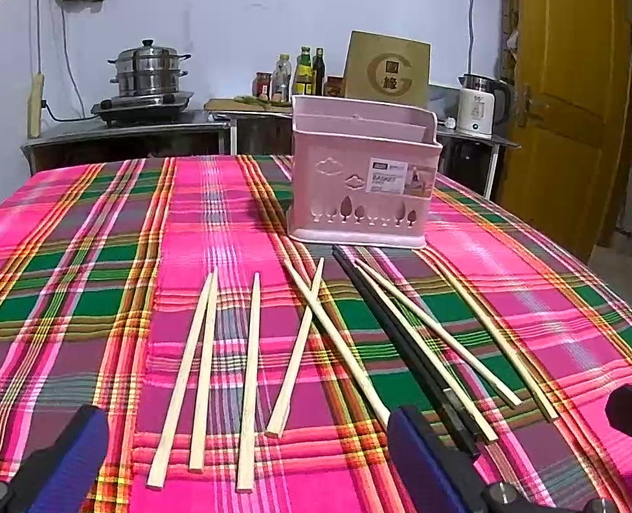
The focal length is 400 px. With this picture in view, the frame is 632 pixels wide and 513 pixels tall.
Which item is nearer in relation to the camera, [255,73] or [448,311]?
[448,311]

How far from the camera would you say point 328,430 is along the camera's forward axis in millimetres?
194

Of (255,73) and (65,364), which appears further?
(255,73)

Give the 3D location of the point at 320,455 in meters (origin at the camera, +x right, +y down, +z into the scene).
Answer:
(0.005, 0.097, 0.179)

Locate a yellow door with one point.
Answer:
(569, 70)

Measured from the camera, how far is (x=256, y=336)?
0.830ft

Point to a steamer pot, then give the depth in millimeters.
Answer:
(148, 70), 1222 millimeters

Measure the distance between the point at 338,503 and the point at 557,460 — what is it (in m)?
0.14

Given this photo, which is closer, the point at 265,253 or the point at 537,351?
the point at 537,351

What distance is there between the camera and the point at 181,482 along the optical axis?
0.15 metres

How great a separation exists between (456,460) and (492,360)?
7.87 inches

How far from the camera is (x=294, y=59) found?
1590 millimetres

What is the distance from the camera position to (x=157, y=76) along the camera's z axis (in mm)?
1250

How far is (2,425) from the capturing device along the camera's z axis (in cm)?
15.2

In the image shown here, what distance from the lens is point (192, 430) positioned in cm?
18.0

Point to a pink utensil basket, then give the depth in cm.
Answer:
(362, 173), 37.5 cm

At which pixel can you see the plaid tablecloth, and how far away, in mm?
(6, 348), 206 mm

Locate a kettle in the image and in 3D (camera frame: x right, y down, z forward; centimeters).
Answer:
[478, 105], at (62.7, -57.0, 134.0)

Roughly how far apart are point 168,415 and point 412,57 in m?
1.37

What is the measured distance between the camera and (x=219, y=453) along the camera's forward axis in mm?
171

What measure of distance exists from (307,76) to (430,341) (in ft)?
5.08

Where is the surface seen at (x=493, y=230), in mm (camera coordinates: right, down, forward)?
(239, -39, 497)
